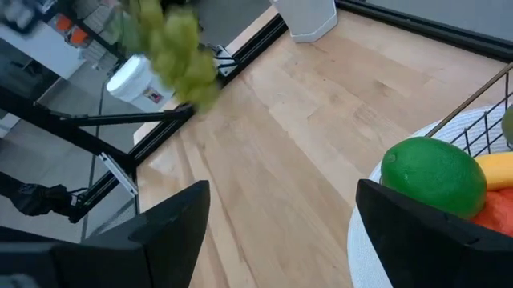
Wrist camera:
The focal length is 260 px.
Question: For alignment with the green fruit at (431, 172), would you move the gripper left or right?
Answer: right

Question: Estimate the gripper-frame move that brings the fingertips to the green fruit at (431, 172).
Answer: right by 12.1 cm, down by 3.2 cm, forward by 7.9 cm

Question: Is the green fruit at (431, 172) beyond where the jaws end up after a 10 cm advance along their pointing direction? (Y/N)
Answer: N

